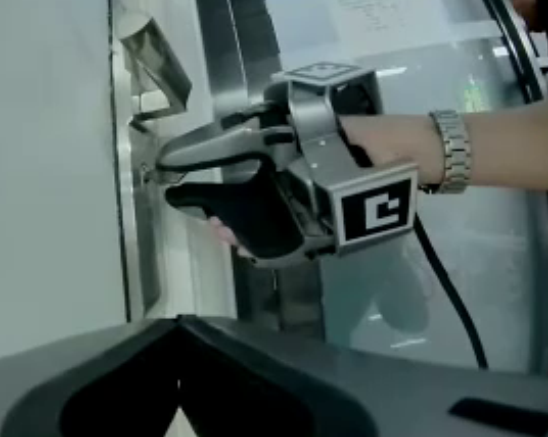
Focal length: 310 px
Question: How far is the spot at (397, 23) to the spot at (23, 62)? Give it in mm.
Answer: About 909 mm apart.

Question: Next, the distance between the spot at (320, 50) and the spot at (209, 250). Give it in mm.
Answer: Around 644 mm.

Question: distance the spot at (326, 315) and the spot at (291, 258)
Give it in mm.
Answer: roughly 599 mm

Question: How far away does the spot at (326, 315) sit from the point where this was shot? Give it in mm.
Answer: That's 778 mm.

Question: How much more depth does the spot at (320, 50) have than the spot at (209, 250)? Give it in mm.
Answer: Just about 383 mm.

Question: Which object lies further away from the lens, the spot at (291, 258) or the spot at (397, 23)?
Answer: The spot at (397, 23), it's more distant.

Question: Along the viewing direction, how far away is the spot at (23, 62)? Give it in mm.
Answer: About 119 mm.

